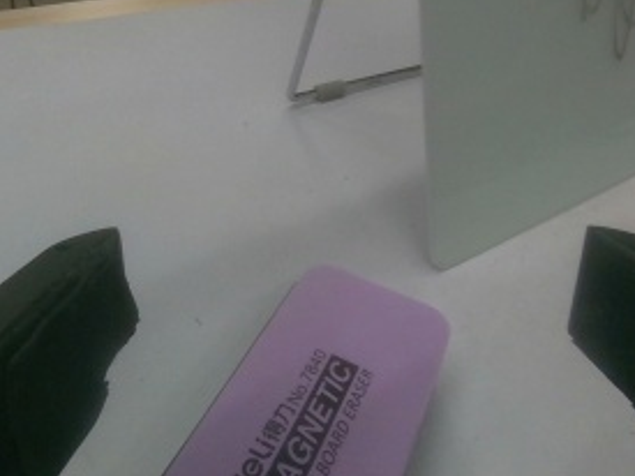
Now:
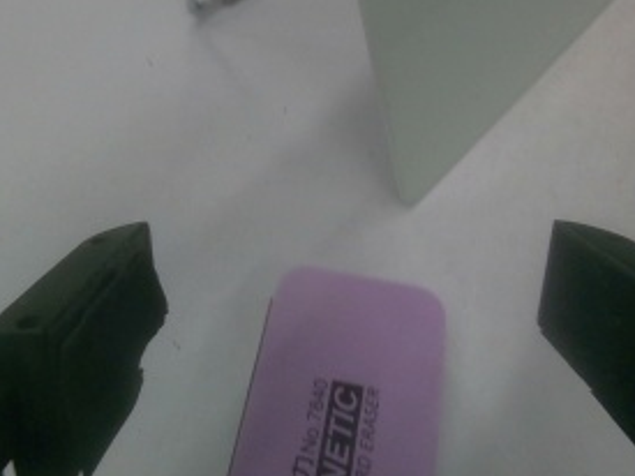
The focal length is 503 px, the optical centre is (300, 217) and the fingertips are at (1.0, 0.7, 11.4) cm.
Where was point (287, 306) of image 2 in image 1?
[305, 292]
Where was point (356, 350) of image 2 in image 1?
[360, 337]
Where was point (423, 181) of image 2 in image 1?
[455, 254]
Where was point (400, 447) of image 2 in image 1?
[383, 425]
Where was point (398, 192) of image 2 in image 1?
[429, 256]
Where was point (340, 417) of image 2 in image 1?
[330, 384]
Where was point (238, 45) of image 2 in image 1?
[322, 129]
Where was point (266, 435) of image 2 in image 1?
[258, 379]
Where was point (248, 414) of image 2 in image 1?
[246, 359]
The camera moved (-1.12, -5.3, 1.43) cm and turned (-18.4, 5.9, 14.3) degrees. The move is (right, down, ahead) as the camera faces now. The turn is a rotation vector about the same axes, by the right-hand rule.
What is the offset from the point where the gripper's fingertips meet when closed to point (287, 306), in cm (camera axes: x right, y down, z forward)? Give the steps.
In image 1: (305, 292)
Lens distortion: small
Corrected for the turn = (305, 292) rotated by (18.4, -5.9, -14.3) degrees = (251, 134)
Shift in y = 134 - 306 = -172 px
Pixels from centre = 134 - 217 = -83 px
Depth = (focal length * move down - pixels from centre * move ahead) / shift = (503 * (-5.3) - (-83) * 1.43) / (-172) = (-2665.9 - (-118.69)) / (-172) = -2547.21 / (-172) = 14.8 cm
Right of the camera = (x - centre x) * depth / focal length = (287 - 300) * 14.8 / 503 = -0.4 cm
Down from the camera = (y - centre y) * depth / focal length = (306 - 217) * 14.8 / 503 = 2.6 cm
From the fingertips = (right, down, depth) - fingertips = (-0.4, 2.6, 14.8) - (1.0, 0.7, 11.4) = (-1.4, 1.9, 3.4) cm
Would the fingertips close on that exact spot? no
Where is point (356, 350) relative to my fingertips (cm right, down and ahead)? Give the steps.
In image 1: (360, 337)
Lens distortion: small
Corrected for the turn = (360, 337) rotated by (18.4, -5.9, -14.3) degrees = (314, 163)
Shift in y = 163 - 350 = -187 px
Pixels from centre = 163 - 217 = -54 px
Depth = (focal length * move down - pixels from centre * move ahead) / shift = (503 * (-5.3) - (-54) * 1.43) / (-187) = (-2665.9 - (-77.22)) / (-187) = -2588.68 / (-187) = 13.8 cm
Right of the camera = (x - centre x) * depth / focal length = (356 - 300) * 13.8 / 503 = 1.5 cm
Down from the camera = (y - centre y) * depth / focal length = (350 - 217) * 13.8 / 503 = 3.6 cm
From the fingertips = (right, down, depth) - fingertips = (1.5, 3.6, 13.8) - (1.0, 0.7, 11.4) = (0.5, 2.9, 2.4) cm
Would the fingertips close on that exact spot? no
